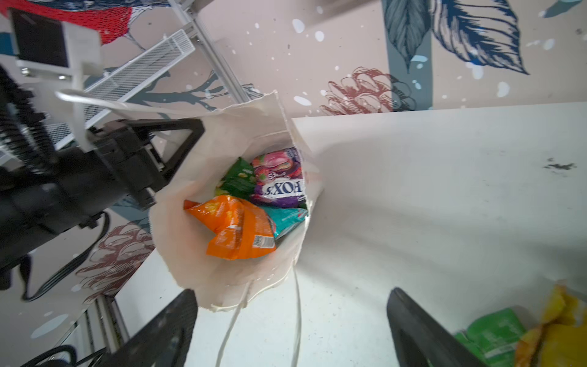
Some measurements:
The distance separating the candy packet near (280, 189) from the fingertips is 0.285 metres.
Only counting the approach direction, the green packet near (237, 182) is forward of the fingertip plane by 0.282 metres.
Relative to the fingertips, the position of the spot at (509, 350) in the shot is lower.
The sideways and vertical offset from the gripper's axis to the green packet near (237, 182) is 0.105 metres to the left and 0.087 metres down.
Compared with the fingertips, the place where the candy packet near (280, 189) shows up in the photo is higher.
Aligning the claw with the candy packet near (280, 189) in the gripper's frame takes 0.024 metres to the left and 0.092 metres down.
